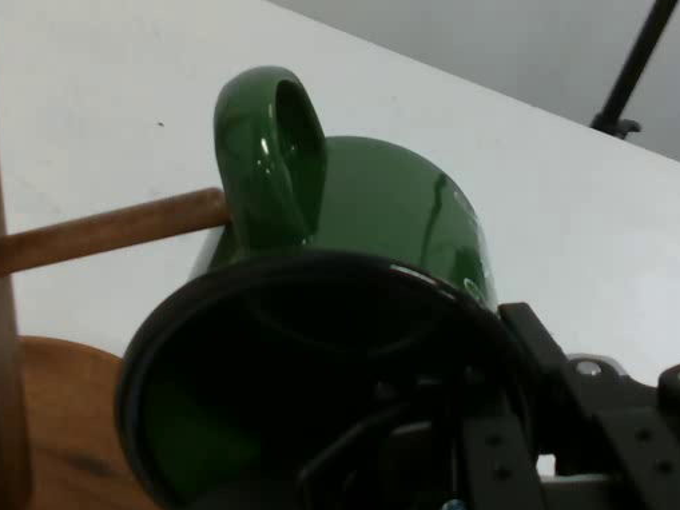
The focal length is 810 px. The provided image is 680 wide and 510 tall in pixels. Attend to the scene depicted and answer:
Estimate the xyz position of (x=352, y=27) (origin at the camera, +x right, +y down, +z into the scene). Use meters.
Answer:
(0.015, -0.282, 1.001)

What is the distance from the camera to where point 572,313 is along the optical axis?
44.3cm

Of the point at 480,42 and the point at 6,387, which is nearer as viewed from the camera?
the point at 6,387

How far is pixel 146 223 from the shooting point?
18.7 cm

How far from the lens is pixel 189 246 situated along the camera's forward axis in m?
0.420

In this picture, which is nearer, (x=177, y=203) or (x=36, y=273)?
(x=177, y=203)

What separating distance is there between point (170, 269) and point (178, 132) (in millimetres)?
119

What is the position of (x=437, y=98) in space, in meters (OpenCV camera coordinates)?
(0.072, -0.116, 0.593)

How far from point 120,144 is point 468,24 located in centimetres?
61.3

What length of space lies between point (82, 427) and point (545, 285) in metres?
0.265

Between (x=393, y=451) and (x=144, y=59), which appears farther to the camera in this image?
(x=144, y=59)

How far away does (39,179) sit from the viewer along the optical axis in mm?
433

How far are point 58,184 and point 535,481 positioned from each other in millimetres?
375

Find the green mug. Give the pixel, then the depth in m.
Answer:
[394, 222], 0.167 m

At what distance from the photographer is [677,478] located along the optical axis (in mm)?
105

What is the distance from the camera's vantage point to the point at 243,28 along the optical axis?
610mm

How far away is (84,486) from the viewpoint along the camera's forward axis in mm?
291

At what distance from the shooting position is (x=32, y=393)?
0.315 metres
